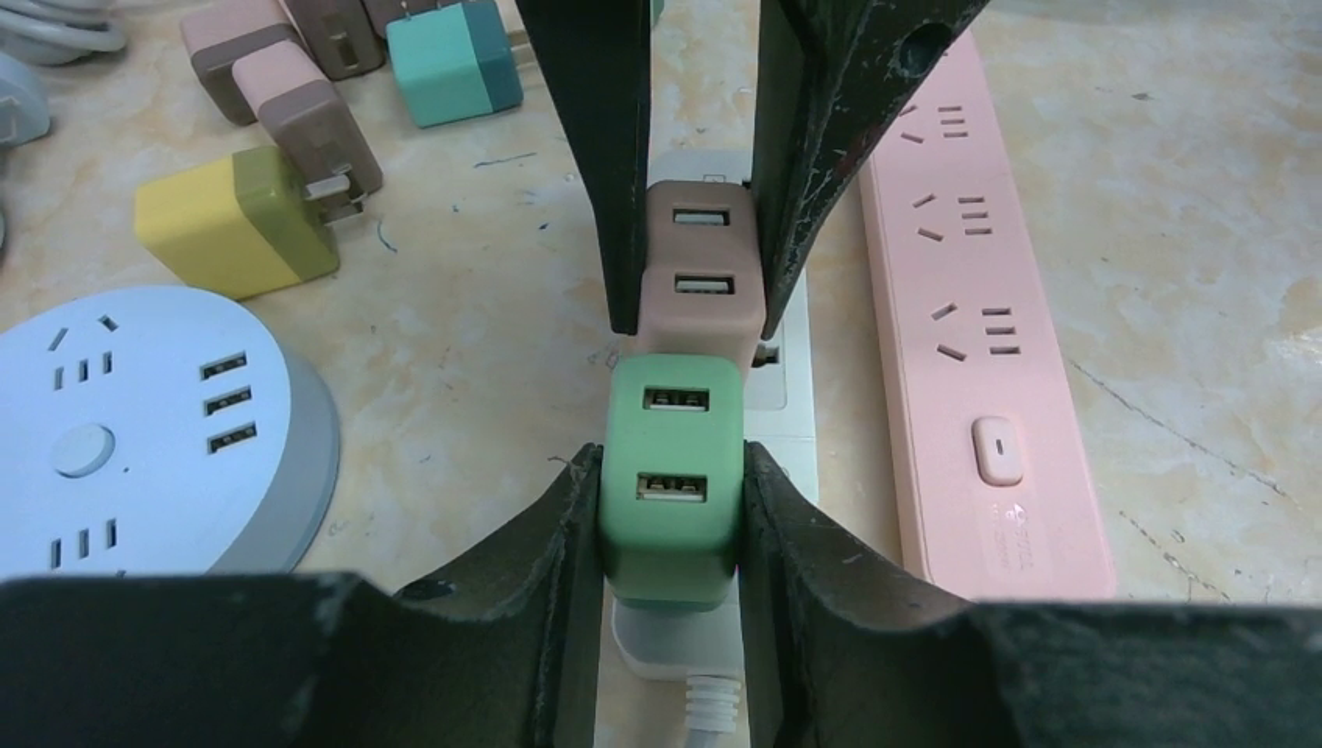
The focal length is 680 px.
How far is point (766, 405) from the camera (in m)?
0.18
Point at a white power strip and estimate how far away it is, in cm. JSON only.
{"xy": [172, 429], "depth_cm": 17.8}
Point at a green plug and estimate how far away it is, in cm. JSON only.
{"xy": [672, 466], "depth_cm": 11.9}
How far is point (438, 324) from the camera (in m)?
0.23
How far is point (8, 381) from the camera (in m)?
0.19
